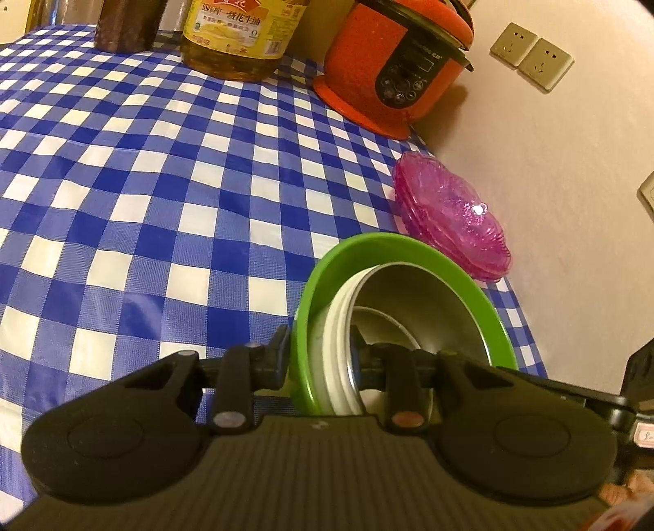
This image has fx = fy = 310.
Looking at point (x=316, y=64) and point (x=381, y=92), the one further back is point (x=316, y=64).
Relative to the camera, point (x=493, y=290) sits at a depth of fourteen inches.
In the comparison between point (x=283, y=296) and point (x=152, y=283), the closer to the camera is point (x=152, y=283).
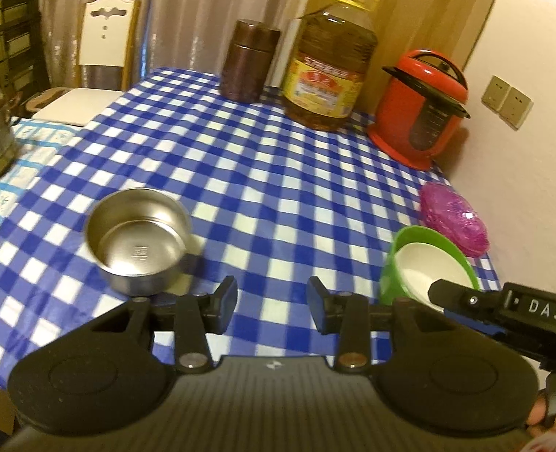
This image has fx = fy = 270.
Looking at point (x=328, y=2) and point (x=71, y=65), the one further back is point (x=71, y=65).
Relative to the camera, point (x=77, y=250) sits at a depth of ten inches.
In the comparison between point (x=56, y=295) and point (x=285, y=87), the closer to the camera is point (x=56, y=295).
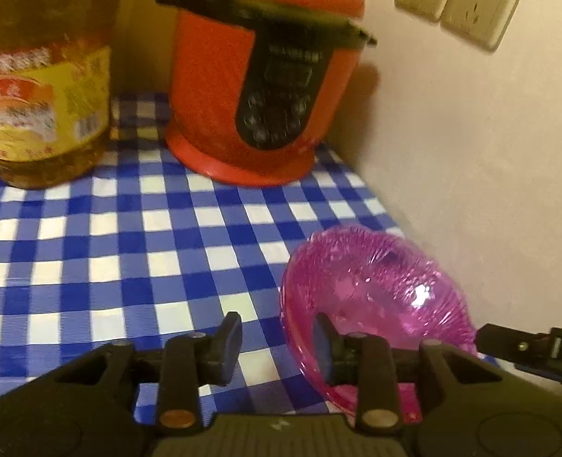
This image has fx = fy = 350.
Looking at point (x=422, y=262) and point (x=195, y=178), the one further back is point (x=195, y=178).
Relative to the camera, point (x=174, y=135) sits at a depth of sixteen inches.
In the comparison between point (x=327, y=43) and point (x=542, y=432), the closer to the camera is point (x=542, y=432).
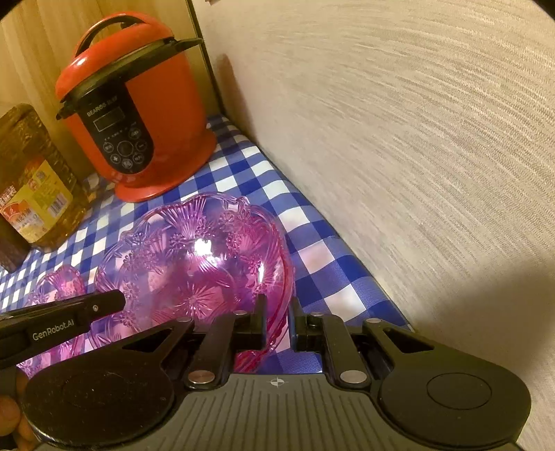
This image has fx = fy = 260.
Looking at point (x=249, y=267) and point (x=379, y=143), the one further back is point (x=249, y=267).
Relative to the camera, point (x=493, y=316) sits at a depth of four inches.
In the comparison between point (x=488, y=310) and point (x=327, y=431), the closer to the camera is point (x=327, y=431).
